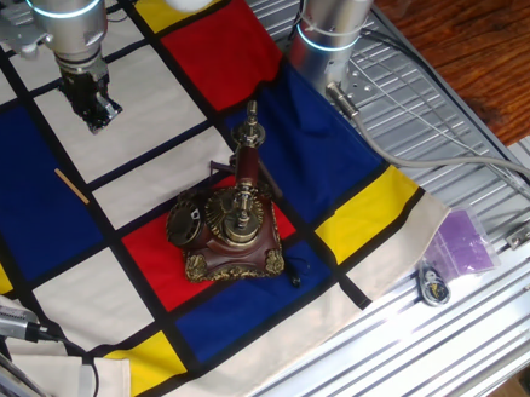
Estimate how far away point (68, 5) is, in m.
0.686
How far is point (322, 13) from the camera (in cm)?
101.4
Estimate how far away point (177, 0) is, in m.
0.652
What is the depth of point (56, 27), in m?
0.718
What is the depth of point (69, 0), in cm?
68.0
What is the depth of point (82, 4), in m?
0.695
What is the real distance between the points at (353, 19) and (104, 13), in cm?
49.3
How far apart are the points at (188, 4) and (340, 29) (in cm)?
47.0
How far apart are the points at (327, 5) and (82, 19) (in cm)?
48.6
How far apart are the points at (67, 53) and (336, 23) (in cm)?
52.0
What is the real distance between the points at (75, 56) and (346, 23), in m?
0.523
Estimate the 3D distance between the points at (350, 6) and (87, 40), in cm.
49.3
